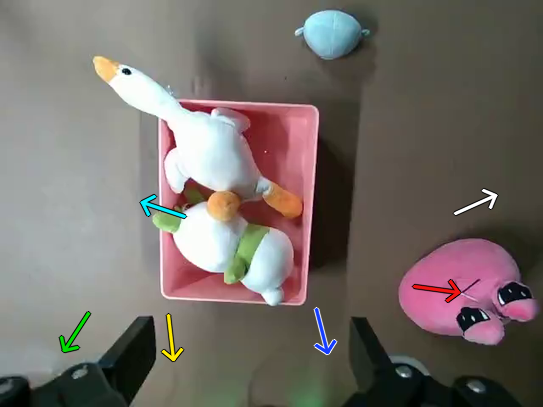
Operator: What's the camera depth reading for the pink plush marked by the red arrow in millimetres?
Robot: 498 millimetres
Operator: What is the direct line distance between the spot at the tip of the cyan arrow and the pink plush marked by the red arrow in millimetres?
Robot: 561 millimetres
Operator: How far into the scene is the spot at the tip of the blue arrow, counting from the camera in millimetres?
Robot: 662 millimetres
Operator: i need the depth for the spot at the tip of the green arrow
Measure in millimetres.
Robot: 678 millimetres
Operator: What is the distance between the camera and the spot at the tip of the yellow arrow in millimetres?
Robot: 675 millimetres
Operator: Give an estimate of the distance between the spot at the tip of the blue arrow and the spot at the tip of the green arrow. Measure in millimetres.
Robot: 546 millimetres
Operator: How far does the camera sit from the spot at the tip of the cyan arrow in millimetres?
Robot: 621 millimetres
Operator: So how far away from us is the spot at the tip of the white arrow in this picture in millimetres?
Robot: 600 millimetres
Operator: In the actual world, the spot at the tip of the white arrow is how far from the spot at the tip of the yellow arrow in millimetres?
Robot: 706 millimetres
